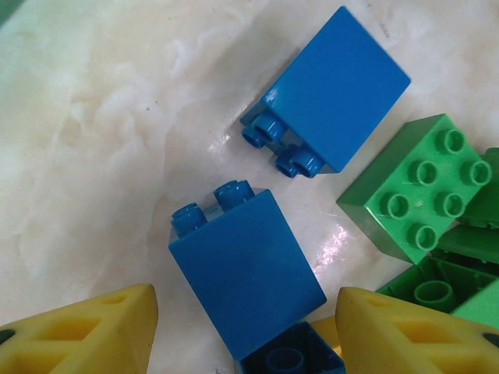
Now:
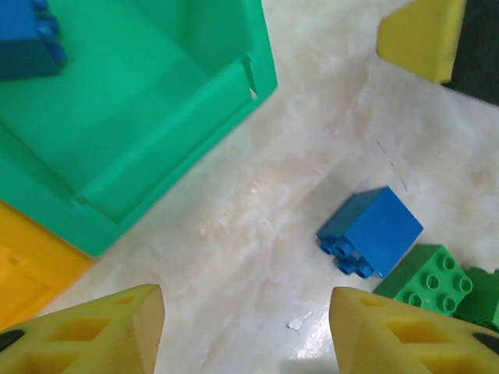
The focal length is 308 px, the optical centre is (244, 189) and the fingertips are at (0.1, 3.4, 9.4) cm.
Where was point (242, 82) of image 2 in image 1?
out of view
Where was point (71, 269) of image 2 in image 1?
out of view
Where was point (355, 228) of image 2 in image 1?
[285, 86]
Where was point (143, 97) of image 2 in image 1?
out of view
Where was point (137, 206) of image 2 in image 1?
out of view
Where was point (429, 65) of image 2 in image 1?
out of view
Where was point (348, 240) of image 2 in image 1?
[273, 112]
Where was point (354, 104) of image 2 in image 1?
out of view
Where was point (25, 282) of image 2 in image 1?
out of view
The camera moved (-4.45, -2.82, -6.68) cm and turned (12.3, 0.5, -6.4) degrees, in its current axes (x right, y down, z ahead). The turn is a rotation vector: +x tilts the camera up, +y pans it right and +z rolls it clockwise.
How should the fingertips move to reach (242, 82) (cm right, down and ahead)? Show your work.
Same point in image 1: out of view, so can't triangulate
Depth by eye ≈ 14.4 cm
Right of the camera = (x − centre x) × depth ÷ focal length = (242 − 244) × 14.4 ÷ 308 = -0.1 cm
Down from the camera = (y − centre y) × depth ÷ focal length = (82 − 189) × 14.4 ÷ 308 = -5.0 cm
From the fingertips = (right, down, depth) − fingertips = (-0.1, -5.0, 14.4) − (0.1, 3.4, 9.4) = (-0.2, -8.4, 5.0) cm
Would the fingertips close on that exact spot? no
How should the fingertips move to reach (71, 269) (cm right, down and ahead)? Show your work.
Same point in image 1: out of view, so can't triangulate
Depth by eye ≈ 12.1 cm
Right of the camera = (x − centre x) × depth ÷ focal length = (71 − 244) × 12.1 ÷ 308 = -6.8 cm
Down from the camera = (y − centre y) × depth ÷ focal length = (269 − 189) × 12.1 ÷ 308 = 3.1 cm
From the fingertips = (right, down, depth) − fingertips = (-6.8, 3.1, 12.1) − (0.1, 3.4, 9.4) = (-6.9, -0.3, 2.7) cm
Would the fingertips close on that exact spot? no
